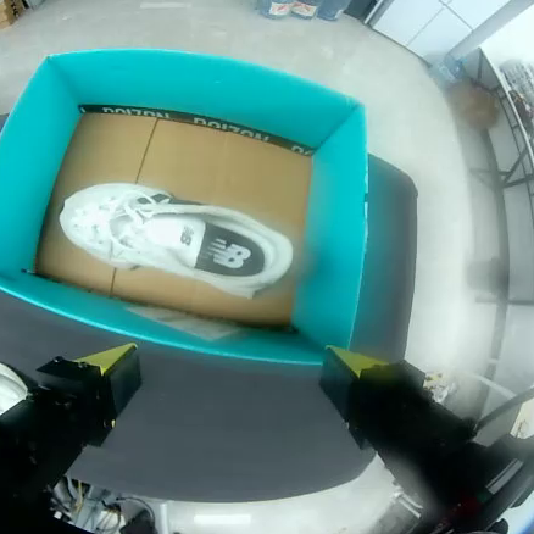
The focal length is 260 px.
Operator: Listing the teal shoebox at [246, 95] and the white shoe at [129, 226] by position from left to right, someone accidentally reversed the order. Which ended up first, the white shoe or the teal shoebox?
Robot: the teal shoebox
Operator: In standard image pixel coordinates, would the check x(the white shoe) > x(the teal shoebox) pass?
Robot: no
